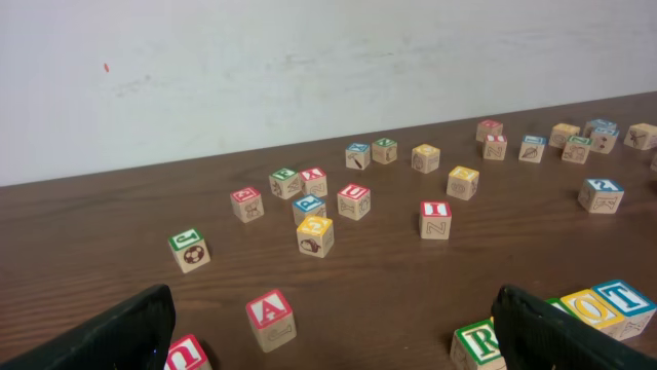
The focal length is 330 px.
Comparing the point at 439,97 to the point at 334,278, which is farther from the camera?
the point at 439,97

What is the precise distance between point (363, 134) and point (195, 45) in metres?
0.327

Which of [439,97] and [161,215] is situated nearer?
[161,215]

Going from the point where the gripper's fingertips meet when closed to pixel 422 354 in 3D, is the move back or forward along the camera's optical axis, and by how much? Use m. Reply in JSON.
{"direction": "forward", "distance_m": 0.161}

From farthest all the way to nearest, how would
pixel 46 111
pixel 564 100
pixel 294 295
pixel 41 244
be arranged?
pixel 564 100
pixel 46 111
pixel 41 244
pixel 294 295

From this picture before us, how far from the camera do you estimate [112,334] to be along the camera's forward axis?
2.82 inches

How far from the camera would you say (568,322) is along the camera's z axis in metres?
0.070

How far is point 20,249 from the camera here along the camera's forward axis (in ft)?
1.330

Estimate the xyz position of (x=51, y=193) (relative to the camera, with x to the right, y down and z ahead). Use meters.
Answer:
(-0.446, 0.013, 0.525)

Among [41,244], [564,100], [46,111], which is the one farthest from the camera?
[564,100]

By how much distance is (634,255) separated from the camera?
12.86 inches

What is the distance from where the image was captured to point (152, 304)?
8.6 cm

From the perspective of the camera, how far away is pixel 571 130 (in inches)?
20.54

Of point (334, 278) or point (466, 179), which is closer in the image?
point (334, 278)

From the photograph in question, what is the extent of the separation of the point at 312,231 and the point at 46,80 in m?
0.501

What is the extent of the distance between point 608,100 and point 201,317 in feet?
2.919

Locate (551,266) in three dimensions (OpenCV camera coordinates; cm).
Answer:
(21.4, 7.9, 32.2)

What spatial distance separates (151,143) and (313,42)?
13.14 inches

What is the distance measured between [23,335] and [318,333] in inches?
10.48

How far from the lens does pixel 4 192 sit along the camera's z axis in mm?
541

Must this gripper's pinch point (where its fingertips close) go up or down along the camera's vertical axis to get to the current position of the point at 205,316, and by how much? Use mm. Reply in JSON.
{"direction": "down", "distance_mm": 84}

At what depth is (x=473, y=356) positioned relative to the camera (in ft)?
0.716

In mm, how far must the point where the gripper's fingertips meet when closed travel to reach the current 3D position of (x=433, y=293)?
240

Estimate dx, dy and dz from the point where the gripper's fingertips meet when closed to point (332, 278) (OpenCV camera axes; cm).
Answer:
(0.1, 5.8, 23.5)

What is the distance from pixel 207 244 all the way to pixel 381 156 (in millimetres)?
287

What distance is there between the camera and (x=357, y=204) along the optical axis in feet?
1.297

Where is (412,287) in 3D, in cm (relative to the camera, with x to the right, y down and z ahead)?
(7.6, 9.6, 31.3)
